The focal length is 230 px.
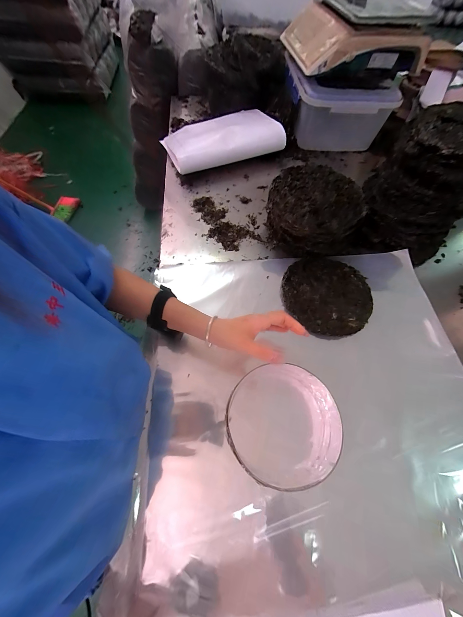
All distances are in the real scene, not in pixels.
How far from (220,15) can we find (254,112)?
26.22 inches

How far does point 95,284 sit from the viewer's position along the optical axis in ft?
1.028

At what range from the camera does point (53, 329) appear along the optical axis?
0.219 m

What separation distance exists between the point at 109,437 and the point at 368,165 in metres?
0.962

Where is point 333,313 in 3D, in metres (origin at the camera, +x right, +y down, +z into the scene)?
(0.218, 0.011, 0.482)

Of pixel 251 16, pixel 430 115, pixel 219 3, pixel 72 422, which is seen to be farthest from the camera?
pixel 219 3

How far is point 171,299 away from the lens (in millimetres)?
369

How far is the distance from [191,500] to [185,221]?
590mm

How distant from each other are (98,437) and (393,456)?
464 mm

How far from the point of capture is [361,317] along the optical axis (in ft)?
1.559

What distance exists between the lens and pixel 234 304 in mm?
505

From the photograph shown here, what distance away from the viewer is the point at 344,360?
1.522 feet

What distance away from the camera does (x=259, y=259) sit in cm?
54.2

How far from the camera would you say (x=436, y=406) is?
0.418m

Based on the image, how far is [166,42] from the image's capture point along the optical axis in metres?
0.841

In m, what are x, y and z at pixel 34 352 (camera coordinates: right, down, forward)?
(-0.170, 0.038, 0.194)

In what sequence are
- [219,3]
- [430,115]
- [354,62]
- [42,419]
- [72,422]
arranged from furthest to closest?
[219,3] → [354,62] → [430,115] → [72,422] → [42,419]

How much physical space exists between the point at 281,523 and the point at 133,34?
1.521 meters

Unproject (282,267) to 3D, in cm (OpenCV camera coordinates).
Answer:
(11.7, -9.4, 52.0)

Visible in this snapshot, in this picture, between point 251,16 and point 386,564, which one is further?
point 251,16

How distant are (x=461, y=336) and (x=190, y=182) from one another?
778mm

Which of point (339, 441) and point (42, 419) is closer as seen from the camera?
point (42, 419)

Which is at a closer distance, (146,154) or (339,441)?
(339,441)
